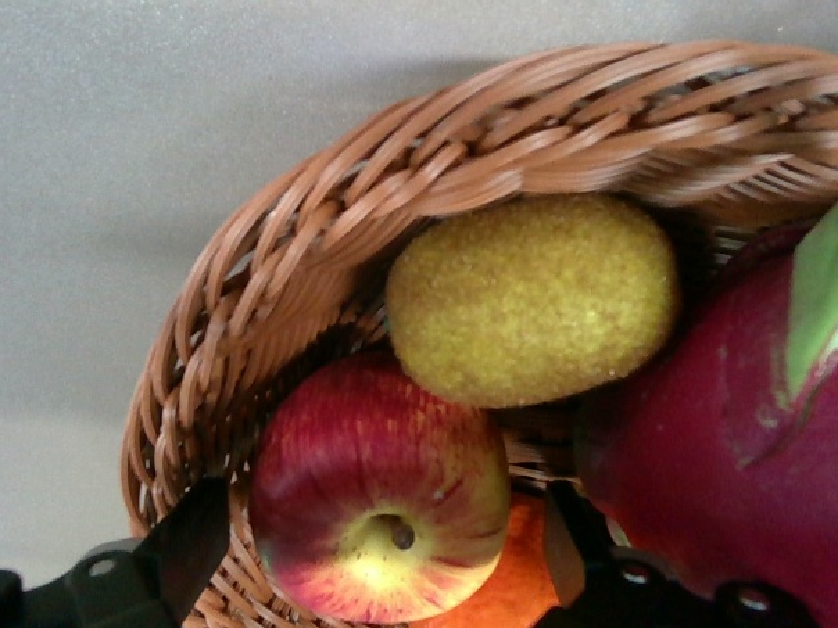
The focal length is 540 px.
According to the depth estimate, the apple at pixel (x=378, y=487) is 124 millimeters from the camera.
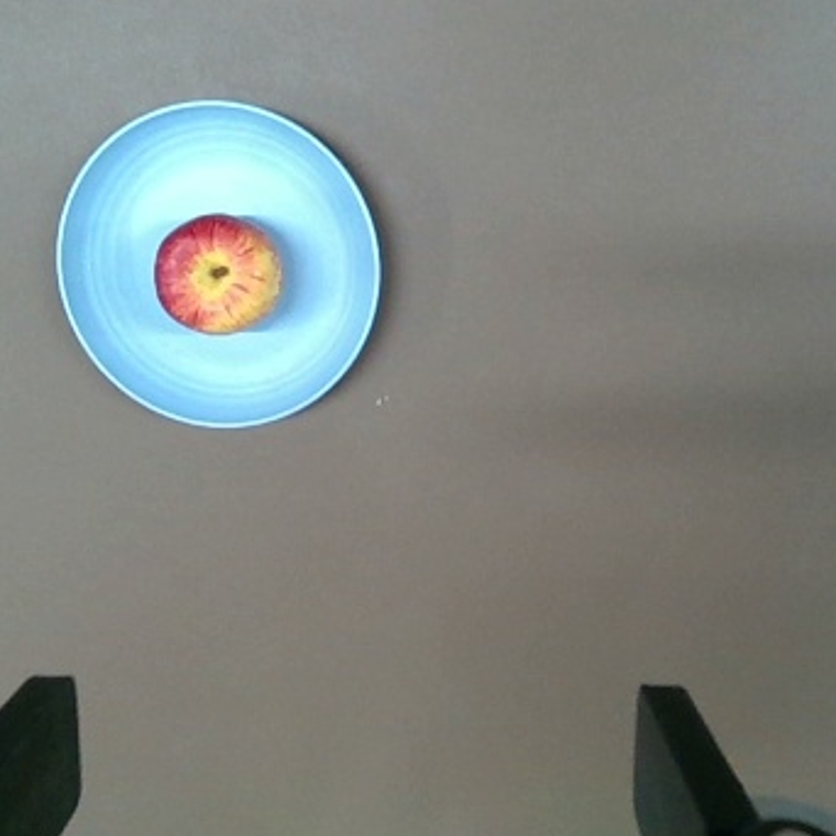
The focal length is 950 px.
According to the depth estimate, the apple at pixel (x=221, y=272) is 532 millimeters from the camera.
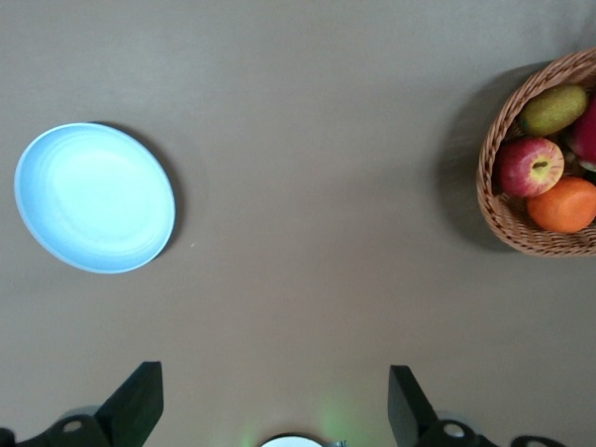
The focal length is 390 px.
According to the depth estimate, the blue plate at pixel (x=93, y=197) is 505 millimeters from the camera.
